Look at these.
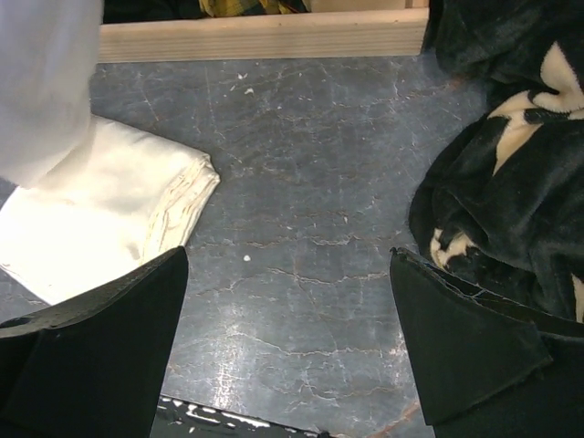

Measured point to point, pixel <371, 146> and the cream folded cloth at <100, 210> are 319 millimeters apart.
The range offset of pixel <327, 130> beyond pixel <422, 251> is 69 millimeters.
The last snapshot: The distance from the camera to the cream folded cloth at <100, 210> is 415 millimeters.
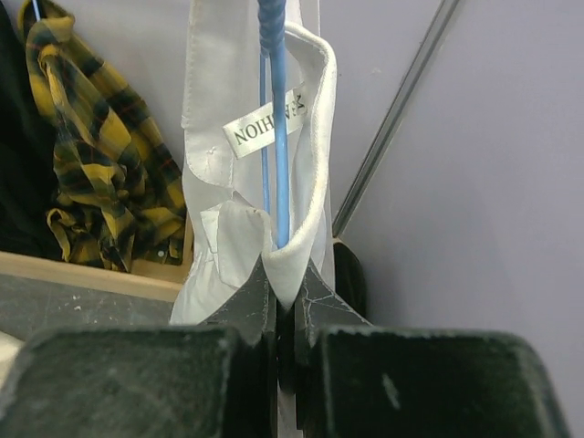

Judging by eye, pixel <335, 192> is 938 millimeters from the camera.
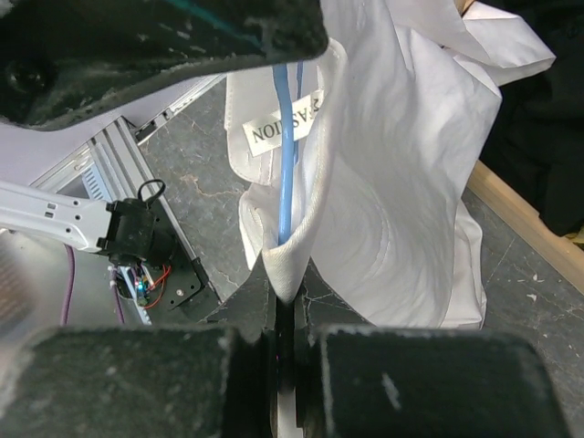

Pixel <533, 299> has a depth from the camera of 439 millimeters.
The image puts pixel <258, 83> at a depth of 152 millimeters.
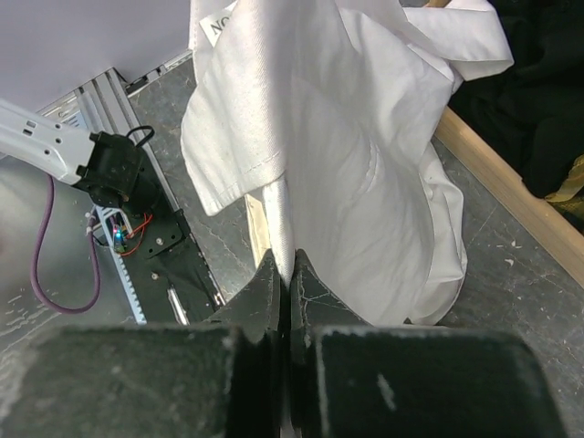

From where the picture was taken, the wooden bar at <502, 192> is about 461 millimeters away.
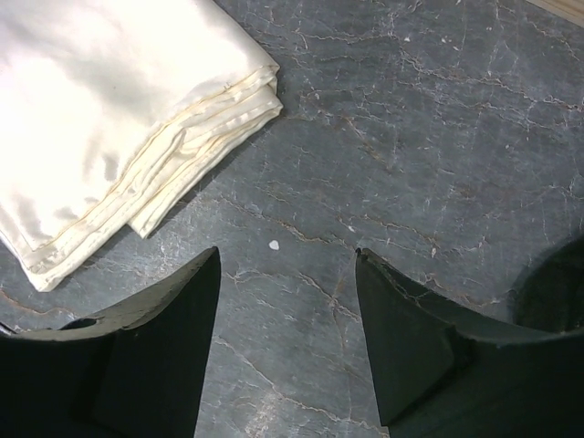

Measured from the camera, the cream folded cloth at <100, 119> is 249 millimeters away.
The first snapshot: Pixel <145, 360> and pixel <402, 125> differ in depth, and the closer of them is pixel <145, 360>.
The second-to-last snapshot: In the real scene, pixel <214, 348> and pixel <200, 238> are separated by 526 millimeters, point to point.
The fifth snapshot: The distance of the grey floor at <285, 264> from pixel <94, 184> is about 143 millimeters.
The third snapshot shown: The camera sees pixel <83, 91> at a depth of 79 millimeters.
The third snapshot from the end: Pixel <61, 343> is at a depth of 33 millimeters.
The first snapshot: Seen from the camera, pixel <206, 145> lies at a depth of 420 millimeters.
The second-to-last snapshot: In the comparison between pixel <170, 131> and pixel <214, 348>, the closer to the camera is pixel <214, 348>.
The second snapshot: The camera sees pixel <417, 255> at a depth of 603 millimeters.
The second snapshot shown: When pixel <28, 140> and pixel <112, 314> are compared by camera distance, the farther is pixel <112, 314>.
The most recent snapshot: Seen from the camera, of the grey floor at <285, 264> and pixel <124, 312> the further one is the grey floor at <285, 264>.
